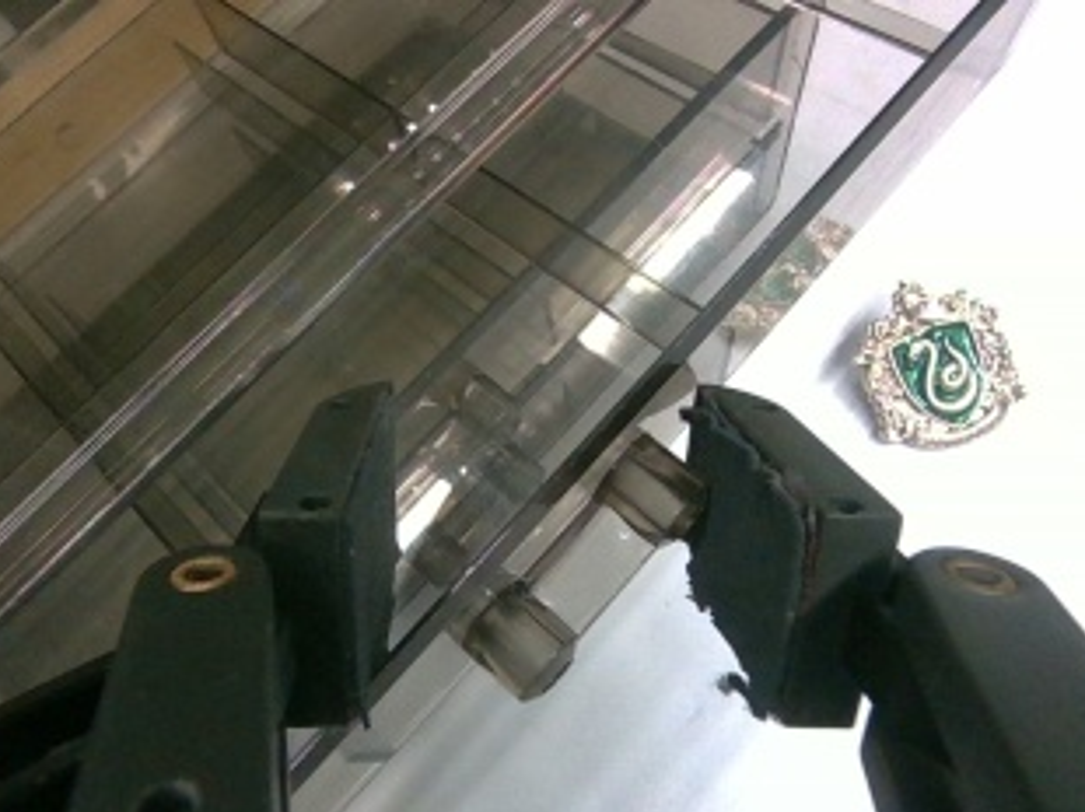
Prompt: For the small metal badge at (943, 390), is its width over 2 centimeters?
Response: Yes

